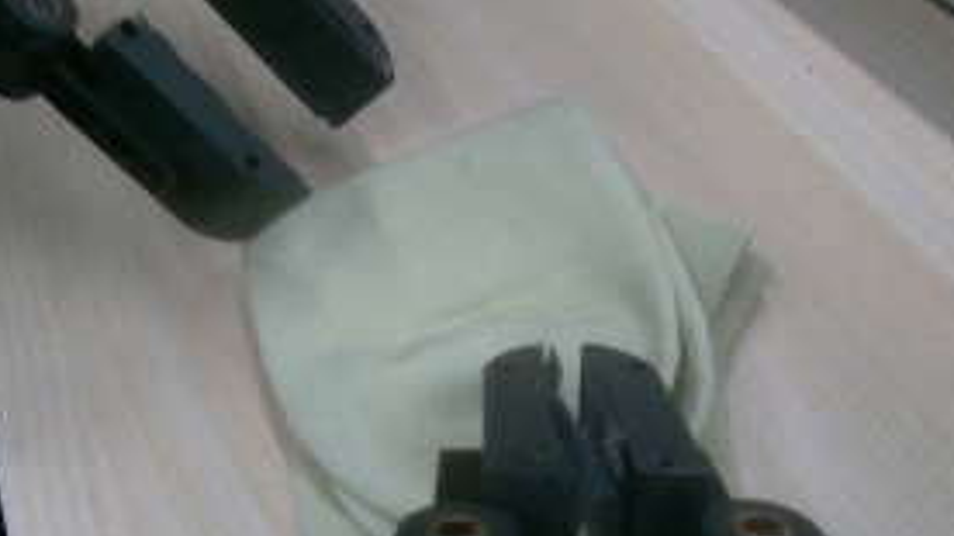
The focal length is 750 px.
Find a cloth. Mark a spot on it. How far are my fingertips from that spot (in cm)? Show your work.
Where the fingertips would meet: at (552, 400), depth ≈ 11.2 cm
Cloth: at (492, 247), depth ≈ 15.3 cm
Forward = object depth - fingertip depth = 15.3 - 11.2 = 4.1 cm
Right of the fingertips ≈ -0.9 cm
Down from the fingertips ≈ -2.9 cm
Straight-line distance = √(forward² + right² + down²) = √(4.1² + (-0.9)² + (-2.9)²) = 5.1 cm
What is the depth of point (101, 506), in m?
0.147
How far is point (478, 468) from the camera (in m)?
0.079
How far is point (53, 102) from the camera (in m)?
0.123
